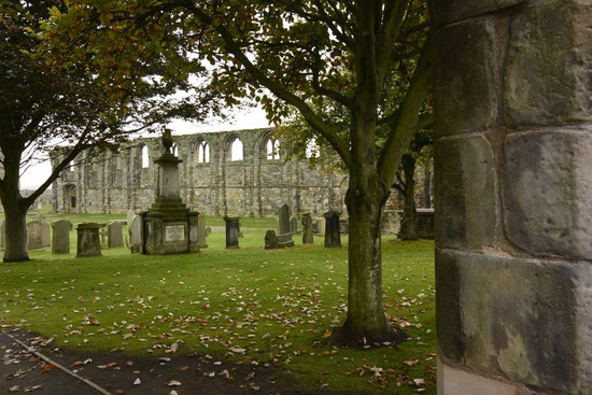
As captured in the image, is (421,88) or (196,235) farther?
(196,235)

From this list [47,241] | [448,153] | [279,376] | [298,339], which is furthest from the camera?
[47,241]

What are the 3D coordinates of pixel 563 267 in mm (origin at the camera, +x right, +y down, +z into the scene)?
(631, 165, 1063)

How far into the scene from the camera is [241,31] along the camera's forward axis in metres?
5.88

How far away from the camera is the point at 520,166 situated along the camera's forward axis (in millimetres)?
1126

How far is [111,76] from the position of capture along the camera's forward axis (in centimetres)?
615

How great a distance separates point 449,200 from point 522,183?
0.21 meters

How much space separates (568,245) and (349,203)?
12.7ft

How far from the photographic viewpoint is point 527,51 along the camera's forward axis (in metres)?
1.11

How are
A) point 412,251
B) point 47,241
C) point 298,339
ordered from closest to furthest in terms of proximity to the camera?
1. point 298,339
2. point 412,251
3. point 47,241

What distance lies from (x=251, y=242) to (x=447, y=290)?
58.5 feet

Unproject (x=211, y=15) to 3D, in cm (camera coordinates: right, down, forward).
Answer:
(-98, -211, 521)

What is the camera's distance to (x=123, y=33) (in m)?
5.13

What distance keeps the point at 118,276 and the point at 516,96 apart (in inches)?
387

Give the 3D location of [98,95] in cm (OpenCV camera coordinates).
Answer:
(-443, -229, 1009)

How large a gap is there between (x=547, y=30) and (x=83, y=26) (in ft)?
17.4

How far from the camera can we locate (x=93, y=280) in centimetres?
925

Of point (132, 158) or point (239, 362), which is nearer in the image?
point (239, 362)

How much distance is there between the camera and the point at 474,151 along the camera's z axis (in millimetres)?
1214

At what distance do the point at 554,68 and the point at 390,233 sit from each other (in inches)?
875

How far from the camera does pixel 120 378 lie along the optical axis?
430cm

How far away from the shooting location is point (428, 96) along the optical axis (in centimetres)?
768

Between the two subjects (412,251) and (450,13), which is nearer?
(450,13)
